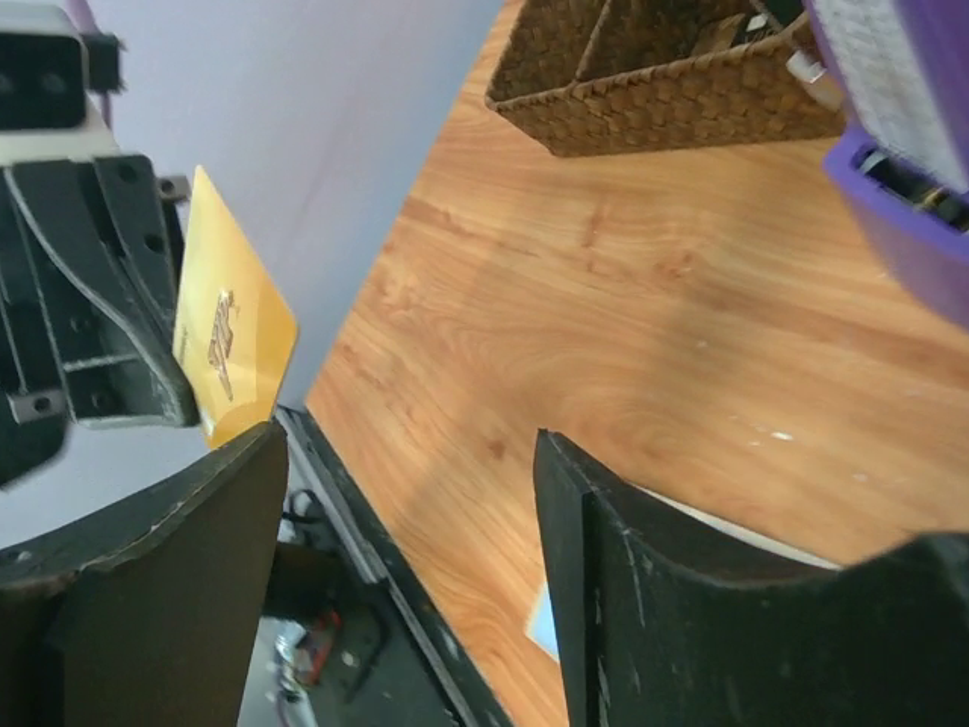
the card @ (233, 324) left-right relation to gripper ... left
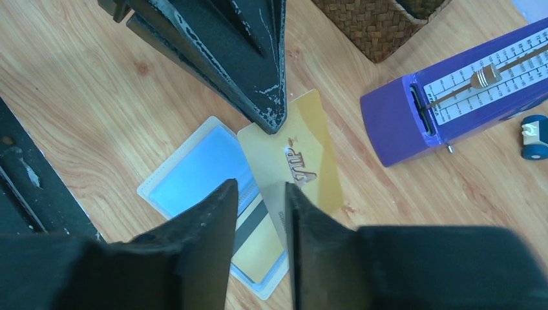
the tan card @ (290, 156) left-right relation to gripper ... right
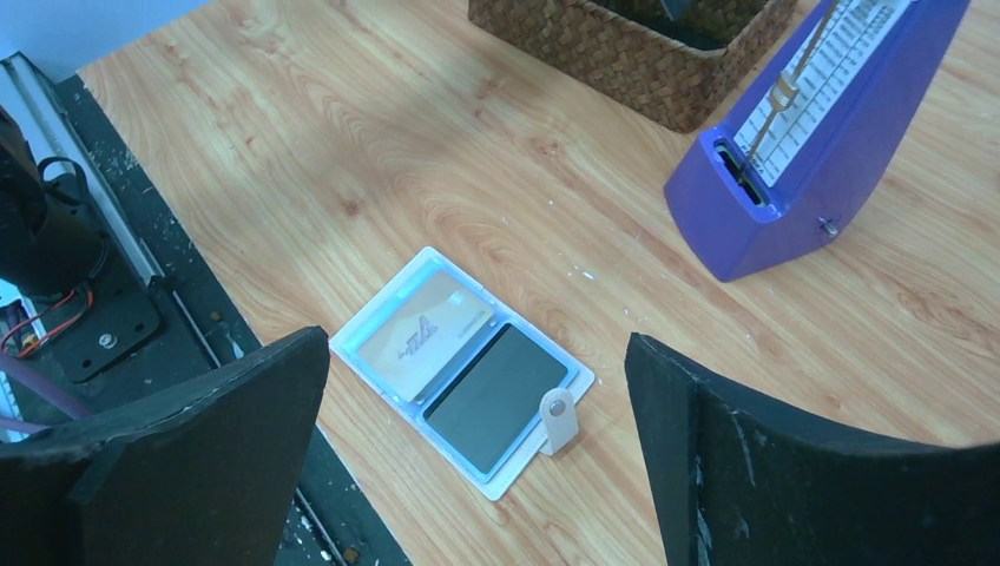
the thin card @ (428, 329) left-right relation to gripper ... left
